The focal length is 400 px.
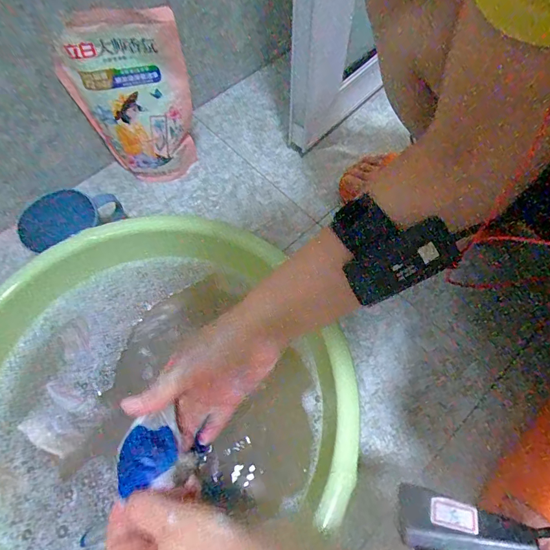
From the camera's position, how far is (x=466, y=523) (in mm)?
218

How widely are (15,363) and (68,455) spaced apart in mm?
108

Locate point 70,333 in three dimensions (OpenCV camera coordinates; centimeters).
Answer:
(-20.9, 6.0, 40.7)

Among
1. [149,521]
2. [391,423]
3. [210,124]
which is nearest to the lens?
[149,521]

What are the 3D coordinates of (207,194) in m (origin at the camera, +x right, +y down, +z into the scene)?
(-0.097, -0.117, 0.569)

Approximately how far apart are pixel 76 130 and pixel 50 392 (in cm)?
33.2

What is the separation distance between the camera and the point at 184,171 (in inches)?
23.02

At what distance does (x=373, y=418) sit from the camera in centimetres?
45.1

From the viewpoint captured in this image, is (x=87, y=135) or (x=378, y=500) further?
(x=87, y=135)

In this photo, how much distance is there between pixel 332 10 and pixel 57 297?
0.430 meters

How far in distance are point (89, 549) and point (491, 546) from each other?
0.996 ft

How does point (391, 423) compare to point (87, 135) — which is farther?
point (87, 135)

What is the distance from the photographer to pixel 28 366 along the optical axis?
1.296 ft

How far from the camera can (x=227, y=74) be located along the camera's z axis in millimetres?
630

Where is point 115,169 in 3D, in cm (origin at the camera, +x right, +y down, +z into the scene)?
(-23.6, -15.7, 58.4)

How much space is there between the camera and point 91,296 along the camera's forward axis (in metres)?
0.423

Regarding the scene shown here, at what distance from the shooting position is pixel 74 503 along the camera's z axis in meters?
0.348

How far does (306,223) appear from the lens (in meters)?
0.555

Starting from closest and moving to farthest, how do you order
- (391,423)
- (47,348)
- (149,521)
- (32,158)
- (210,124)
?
(149,521) < (47,348) < (391,423) < (32,158) < (210,124)

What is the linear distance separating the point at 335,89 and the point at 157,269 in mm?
348

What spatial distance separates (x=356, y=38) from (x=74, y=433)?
55.6 centimetres

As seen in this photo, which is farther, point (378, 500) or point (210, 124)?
point (210, 124)

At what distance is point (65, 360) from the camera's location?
39.8 cm
